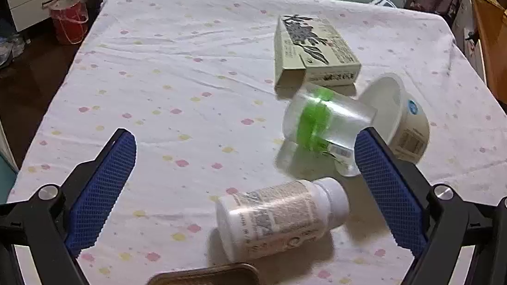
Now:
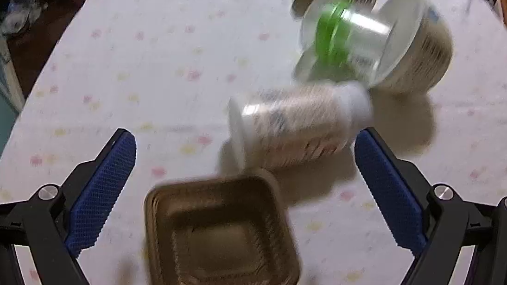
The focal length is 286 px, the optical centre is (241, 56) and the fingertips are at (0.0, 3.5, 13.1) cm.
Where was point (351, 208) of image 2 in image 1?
[328, 284]
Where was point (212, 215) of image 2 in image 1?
out of view
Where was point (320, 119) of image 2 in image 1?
[300, 219]
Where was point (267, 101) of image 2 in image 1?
[253, 205]
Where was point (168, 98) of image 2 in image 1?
[157, 186]
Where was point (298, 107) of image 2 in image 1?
[280, 209]
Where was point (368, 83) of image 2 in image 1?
[347, 169]
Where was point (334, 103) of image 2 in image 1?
[314, 203]
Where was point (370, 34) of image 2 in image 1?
[351, 123]
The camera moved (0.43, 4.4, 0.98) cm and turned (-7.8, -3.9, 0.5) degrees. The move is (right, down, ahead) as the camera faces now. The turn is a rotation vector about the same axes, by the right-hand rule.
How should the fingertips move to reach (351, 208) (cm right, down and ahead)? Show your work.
Match in image 1: (328, 284)
Lens distortion: too large to triangulate
Depth by eye ≈ 15.5 cm
Right of the camera ≈ 7.0 cm
Down from the camera ≈ 9.7 cm
From the fingertips = (right, down, depth) - fingertips = (7.0, 9.7, 15.5) - (0.0, 3.5, 13.1) = (7.0, 6.2, 2.4) cm
Would closing now pinch that exact spot? no
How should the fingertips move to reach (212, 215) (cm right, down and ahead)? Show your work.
Match in image 1: out of view, so can't triangulate
Depth by eye ≈ 15.2 cm
Right of the camera ≈ -1.8 cm
Down from the camera ≈ 9.5 cm
From the fingertips = (right, down, depth) - fingertips = (-1.8, 9.5, 15.2) - (0.0, 3.5, 13.1) = (-1.8, 6.0, 2.1) cm
Would closing now pinch that exact spot? no
